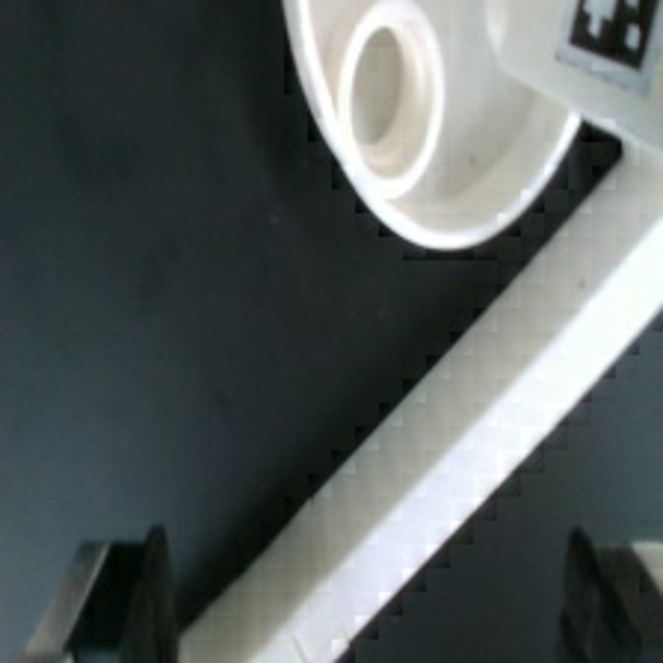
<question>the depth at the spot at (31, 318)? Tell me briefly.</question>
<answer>It's 158 millimeters away.</answer>
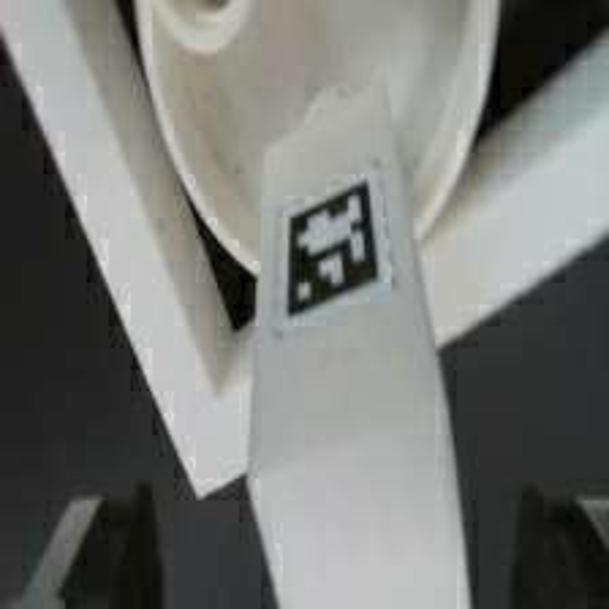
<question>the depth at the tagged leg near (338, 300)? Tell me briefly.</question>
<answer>It's 90 millimeters away.</answer>
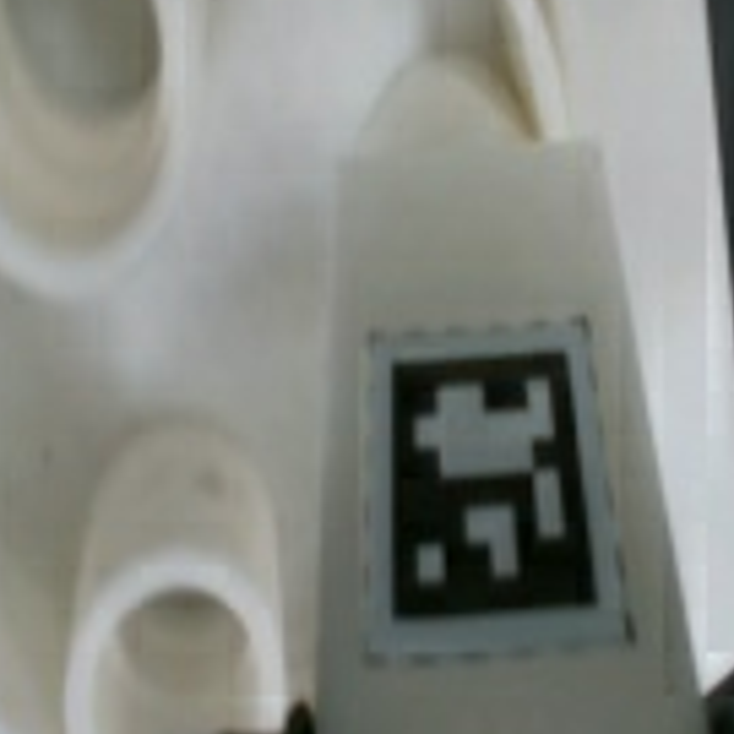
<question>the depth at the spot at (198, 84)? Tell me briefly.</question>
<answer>It's 130 millimeters away.</answer>
